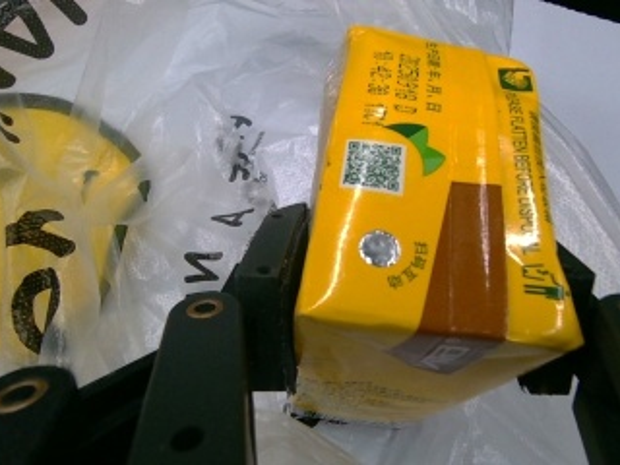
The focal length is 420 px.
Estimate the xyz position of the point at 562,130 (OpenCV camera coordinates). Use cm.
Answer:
(14.1, -5.7, 22.2)

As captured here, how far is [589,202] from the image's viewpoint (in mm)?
198

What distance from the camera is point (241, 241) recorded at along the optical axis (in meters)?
0.176

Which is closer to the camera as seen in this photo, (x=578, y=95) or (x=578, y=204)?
(x=578, y=204)

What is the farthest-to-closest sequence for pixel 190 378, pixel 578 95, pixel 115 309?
pixel 578 95 > pixel 115 309 > pixel 190 378

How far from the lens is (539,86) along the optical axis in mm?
239

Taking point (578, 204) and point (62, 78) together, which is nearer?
point (62, 78)

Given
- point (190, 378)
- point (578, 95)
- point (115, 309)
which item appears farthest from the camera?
point (578, 95)

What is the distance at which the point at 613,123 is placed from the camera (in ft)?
0.743

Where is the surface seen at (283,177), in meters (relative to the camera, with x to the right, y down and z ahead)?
(-0.011, -0.025, 0.193)

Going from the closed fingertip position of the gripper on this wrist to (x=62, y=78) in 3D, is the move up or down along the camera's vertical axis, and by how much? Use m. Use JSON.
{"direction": "up", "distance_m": 0.062}

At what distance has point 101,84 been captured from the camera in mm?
183

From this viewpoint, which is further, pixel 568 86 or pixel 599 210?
pixel 568 86

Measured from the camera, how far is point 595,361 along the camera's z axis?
67 millimetres

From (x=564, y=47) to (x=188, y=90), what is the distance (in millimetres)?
234

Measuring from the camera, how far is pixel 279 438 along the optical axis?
0.134m

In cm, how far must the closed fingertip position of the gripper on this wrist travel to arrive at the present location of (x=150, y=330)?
9.8

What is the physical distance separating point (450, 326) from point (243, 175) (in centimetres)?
14.2

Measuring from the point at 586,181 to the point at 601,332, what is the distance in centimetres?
17.3

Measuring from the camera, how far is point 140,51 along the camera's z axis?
0.192 m

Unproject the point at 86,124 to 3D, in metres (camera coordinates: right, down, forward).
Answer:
(-0.091, -0.044, 0.181)

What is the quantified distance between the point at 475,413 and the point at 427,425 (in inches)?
0.75

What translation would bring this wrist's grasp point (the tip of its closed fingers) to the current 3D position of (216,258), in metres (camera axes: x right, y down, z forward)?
(-0.058, 0.008, 0.062)

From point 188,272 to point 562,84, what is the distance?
0.237m

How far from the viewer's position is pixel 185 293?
0.545ft

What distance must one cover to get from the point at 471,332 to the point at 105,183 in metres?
0.161

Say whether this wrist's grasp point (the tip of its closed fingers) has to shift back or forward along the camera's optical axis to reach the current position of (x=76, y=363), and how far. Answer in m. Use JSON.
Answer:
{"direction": "forward", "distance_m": 0.033}
